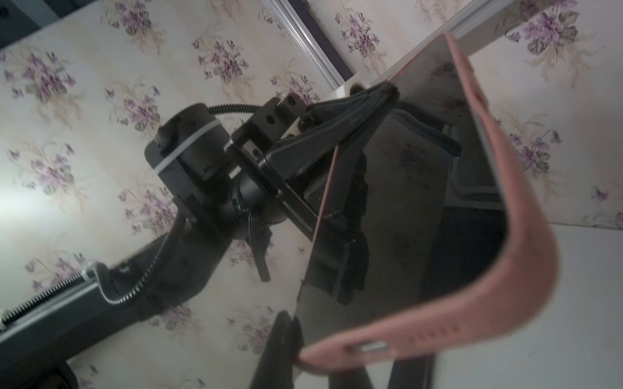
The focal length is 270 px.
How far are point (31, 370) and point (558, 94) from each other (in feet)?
2.404

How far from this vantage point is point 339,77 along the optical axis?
2.391ft

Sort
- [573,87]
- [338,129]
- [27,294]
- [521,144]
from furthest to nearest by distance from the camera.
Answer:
[27,294]
[521,144]
[573,87]
[338,129]

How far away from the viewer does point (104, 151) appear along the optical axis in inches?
23.81

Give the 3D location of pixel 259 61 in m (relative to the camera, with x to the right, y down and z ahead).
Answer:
(-0.138, -0.333, 0.706)

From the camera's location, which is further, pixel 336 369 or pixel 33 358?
pixel 33 358

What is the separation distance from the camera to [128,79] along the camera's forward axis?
61.6 cm

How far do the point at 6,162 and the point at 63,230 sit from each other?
0.169 metres

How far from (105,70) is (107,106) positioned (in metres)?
0.076

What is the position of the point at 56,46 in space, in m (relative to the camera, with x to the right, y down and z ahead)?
(-0.562, -0.304, 0.570)

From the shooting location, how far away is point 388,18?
0.569 meters

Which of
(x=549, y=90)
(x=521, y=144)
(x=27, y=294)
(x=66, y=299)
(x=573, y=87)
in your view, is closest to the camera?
(x=66, y=299)

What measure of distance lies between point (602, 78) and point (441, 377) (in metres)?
0.453

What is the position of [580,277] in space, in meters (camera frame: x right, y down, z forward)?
(0.379, 0.107, 0.402)

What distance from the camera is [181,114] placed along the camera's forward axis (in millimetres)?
249

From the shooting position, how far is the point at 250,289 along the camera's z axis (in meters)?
0.707

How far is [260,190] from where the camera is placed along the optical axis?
0.762ft

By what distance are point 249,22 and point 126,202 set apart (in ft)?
1.703

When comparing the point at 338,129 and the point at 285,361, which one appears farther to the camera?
the point at 338,129

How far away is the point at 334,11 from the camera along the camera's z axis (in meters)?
0.669

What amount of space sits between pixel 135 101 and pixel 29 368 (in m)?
0.524

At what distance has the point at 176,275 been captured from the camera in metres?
0.257

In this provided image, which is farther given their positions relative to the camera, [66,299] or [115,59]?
[115,59]
